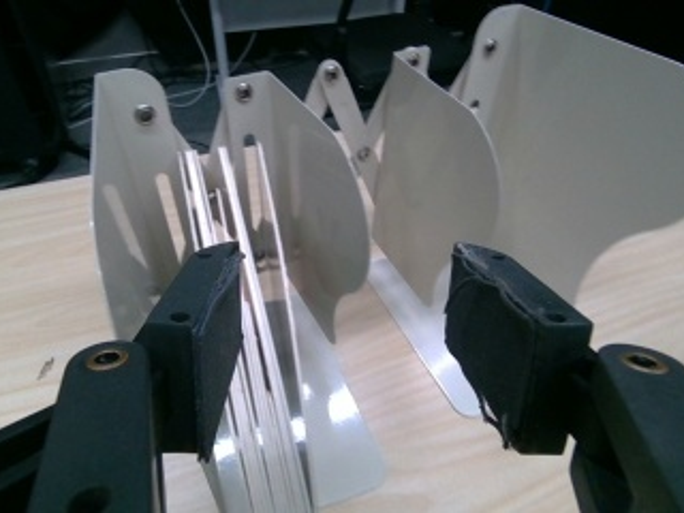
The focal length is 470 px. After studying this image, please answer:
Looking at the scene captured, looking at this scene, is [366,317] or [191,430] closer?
[191,430]

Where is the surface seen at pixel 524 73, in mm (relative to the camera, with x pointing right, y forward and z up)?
(104, 273, 105)

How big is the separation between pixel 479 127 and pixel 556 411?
0.509 feet

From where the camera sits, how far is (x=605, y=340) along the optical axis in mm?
312

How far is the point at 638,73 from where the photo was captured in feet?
0.724

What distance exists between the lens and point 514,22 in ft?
0.878

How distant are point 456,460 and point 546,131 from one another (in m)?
0.189

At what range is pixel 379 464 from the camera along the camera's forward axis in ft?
0.804

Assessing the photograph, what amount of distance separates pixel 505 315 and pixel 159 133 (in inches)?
7.31

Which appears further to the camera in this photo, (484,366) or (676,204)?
(676,204)

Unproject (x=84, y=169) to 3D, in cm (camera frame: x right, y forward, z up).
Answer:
(-77.8, 134.3, 26.2)

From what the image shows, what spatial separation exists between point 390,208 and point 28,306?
0.259 m

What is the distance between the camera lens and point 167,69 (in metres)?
1.988

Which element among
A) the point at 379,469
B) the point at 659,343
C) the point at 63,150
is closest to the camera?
the point at 379,469

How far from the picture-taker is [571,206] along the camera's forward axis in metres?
0.269

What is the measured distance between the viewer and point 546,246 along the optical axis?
0.293m

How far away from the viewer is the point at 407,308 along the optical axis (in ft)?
1.065
